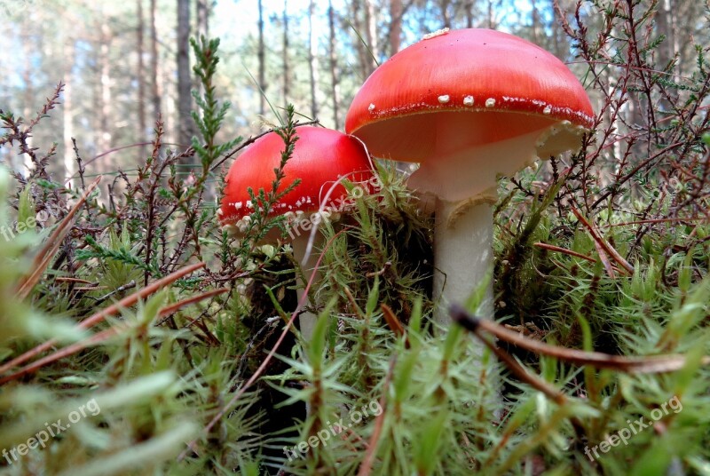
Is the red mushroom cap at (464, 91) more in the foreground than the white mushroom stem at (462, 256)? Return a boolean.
true
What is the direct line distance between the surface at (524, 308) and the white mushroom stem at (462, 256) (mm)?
32 mm
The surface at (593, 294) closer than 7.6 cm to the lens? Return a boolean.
false
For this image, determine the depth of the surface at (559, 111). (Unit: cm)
17.5 cm
